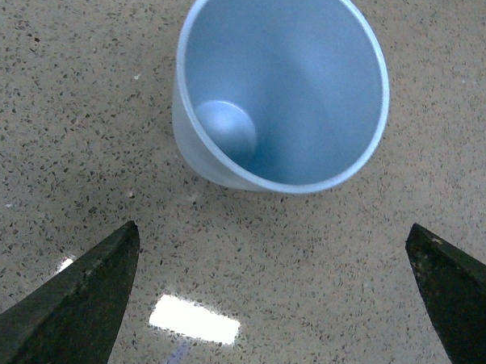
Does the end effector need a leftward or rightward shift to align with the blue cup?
right
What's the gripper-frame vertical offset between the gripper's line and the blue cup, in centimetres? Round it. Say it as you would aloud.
two centimetres up
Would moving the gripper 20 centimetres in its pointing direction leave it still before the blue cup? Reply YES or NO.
NO
